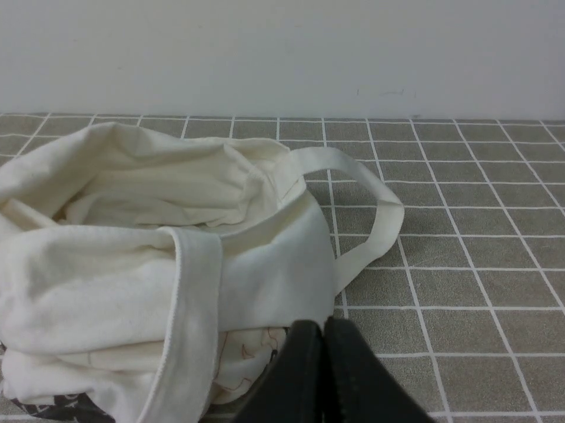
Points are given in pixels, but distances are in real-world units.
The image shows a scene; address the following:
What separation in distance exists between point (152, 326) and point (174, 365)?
21 mm

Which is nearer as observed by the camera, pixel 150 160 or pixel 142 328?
pixel 142 328

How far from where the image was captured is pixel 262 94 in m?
0.568

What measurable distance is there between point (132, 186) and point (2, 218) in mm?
117

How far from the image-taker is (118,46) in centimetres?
52.6

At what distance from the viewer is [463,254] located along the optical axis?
16.04 inches

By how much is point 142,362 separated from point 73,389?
3.3 centimetres

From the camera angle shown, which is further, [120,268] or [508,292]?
[508,292]

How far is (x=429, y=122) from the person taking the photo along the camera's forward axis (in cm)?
58.6

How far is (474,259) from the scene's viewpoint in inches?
15.87

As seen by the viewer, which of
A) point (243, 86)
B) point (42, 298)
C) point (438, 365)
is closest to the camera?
point (42, 298)

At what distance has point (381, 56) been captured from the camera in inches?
21.21

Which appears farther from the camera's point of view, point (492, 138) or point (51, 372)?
point (492, 138)

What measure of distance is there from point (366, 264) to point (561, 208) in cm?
20.8

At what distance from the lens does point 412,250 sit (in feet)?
1.335

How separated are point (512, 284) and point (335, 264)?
130mm

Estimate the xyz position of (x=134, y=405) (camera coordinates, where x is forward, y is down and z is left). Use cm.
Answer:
(25.6, 9.3, 7.1)

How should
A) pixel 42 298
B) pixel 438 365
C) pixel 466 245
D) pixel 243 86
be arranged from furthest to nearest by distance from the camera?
pixel 243 86 > pixel 466 245 > pixel 438 365 > pixel 42 298

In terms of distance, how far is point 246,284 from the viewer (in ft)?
0.893

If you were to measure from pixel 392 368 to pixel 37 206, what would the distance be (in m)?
0.228

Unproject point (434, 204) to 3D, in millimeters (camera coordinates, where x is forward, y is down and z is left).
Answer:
(459, -6, -131)

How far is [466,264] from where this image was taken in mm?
398

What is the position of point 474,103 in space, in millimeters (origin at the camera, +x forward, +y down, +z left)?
(580, -118, -209)
